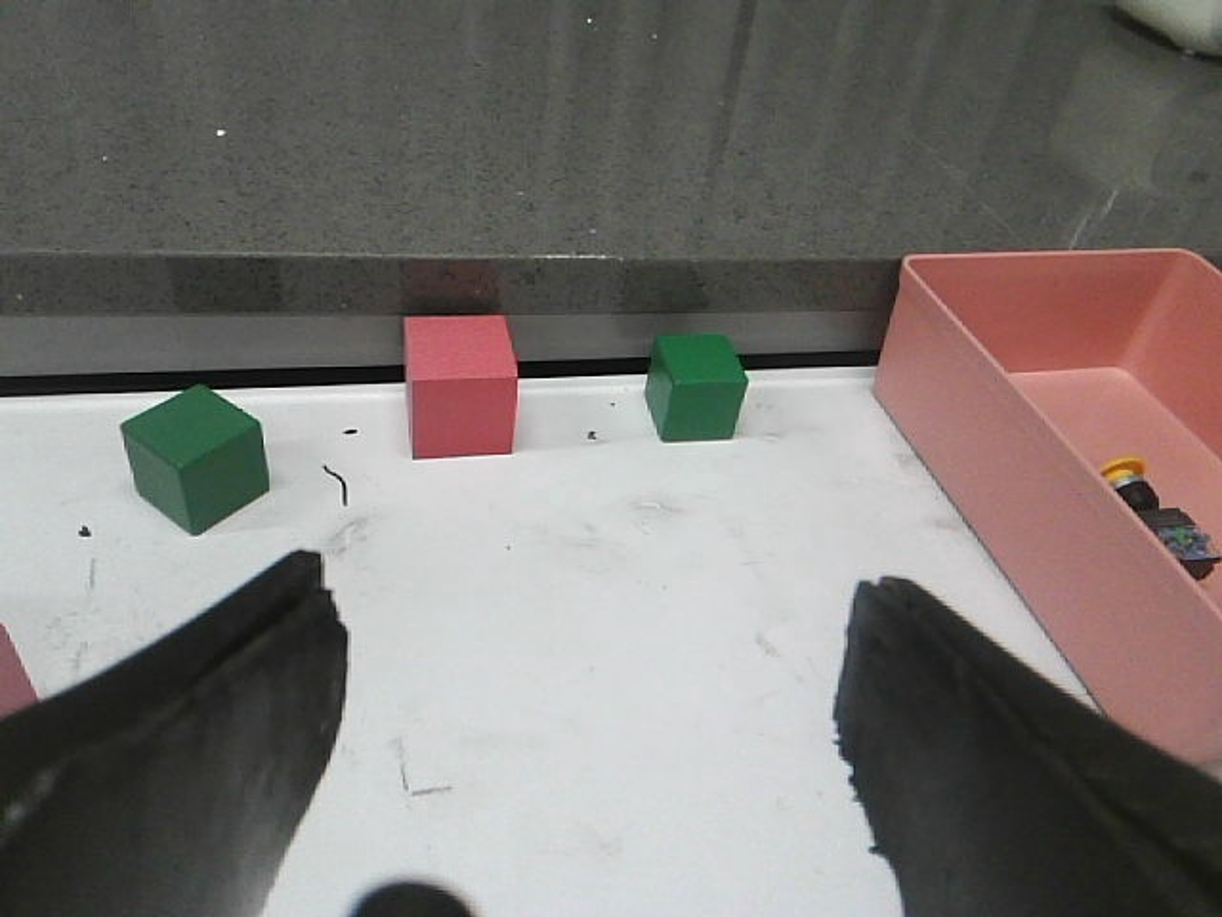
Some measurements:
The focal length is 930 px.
Question: I'd like the distance from the camera to the pink bin at (1033,367).
Answer: 69.6 centimeters.

Question: I'd like the distance from the camera to the pink cube at (461,358).
Answer: 53.1 centimeters.

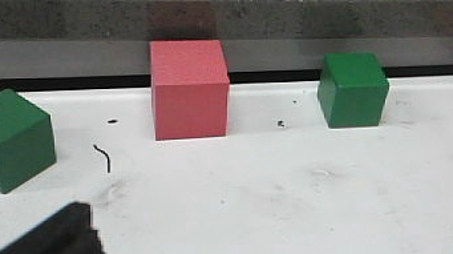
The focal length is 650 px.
Question: I'd like the distance from the camera to the green cube at (4,132).
Answer: 46.7 centimeters.

Question: I'd like the distance from the camera to the pink cube at (190,81).
Answer: 51.9 centimeters.

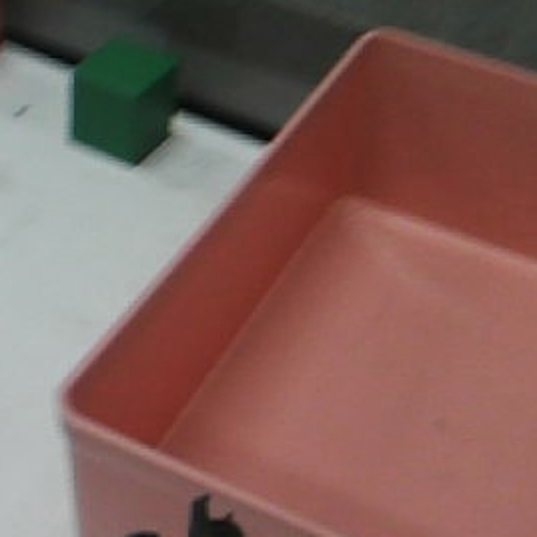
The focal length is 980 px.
Question: I'd like the distance from the camera to the green cube at (125,81).
Answer: 57.7 centimeters.

Question: I'd like the distance from the camera to the pink bin at (477,355).
Answer: 50.4 centimeters.

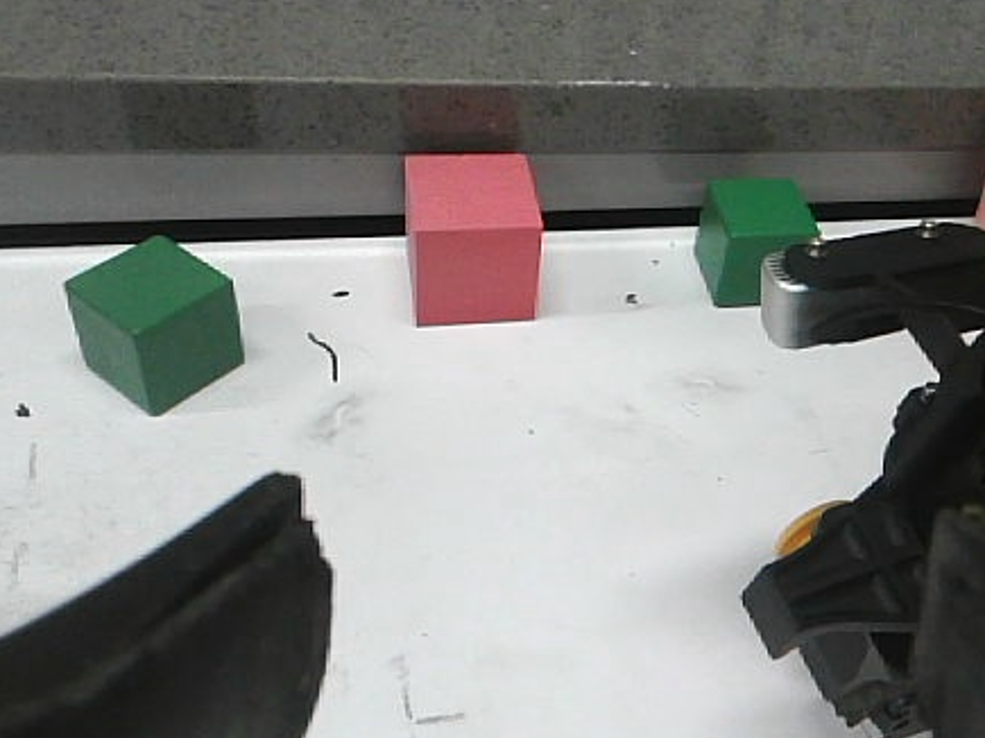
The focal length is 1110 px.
Question: I'd like the distance from the camera to the pink cube at (472,204).
Answer: 52.1 centimeters.

Question: I'd like the distance from the camera to the green cube at (155,313).
Answer: 45.7 centimeters.

